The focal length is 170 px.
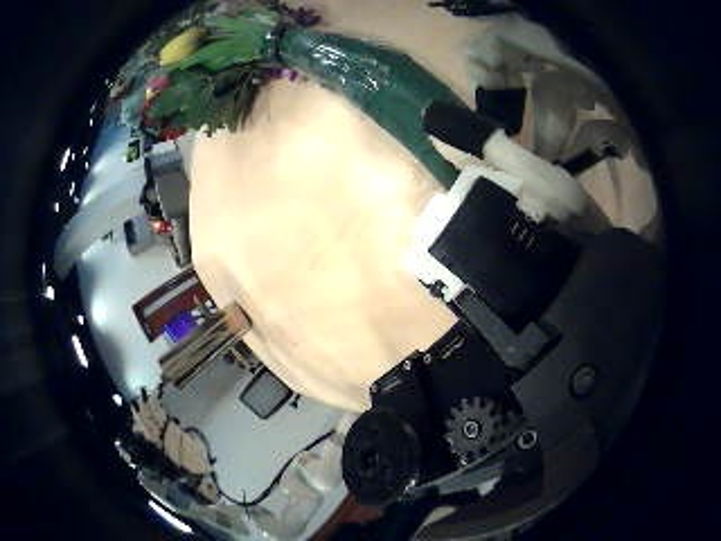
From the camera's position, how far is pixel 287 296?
264 millimetres

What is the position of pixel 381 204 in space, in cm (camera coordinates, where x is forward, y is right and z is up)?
(13.1, 2.1, 5.0)

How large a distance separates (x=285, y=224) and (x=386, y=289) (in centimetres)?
13.8

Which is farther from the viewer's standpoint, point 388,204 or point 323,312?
point 323,312

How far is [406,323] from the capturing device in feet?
0.574

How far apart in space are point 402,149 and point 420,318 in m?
0.153

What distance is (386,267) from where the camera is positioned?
15.5 centimetres

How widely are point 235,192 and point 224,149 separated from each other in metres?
0.075

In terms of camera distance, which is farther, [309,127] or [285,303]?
[285,303]

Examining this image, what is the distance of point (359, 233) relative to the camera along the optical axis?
0.501 feet

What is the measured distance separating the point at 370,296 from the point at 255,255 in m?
0.203

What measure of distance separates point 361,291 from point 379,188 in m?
0.107

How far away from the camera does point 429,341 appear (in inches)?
6.76

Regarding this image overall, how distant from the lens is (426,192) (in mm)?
112

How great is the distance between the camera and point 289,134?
0.135 metres

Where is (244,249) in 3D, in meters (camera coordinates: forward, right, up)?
(0.267, -0.195, 0.031)

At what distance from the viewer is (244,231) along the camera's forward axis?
0.798ft

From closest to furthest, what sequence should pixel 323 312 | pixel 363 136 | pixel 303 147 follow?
pixel 363 136 < pixel 303 147 < pixel 323 312

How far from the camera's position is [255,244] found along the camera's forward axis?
24.2 cm

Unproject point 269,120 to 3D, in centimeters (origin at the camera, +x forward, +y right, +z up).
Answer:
(13.5, -9.4, 15.9)

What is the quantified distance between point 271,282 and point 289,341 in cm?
17.0

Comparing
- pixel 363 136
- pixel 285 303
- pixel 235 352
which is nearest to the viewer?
pixel 363 136

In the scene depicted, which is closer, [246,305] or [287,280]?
[287,280]
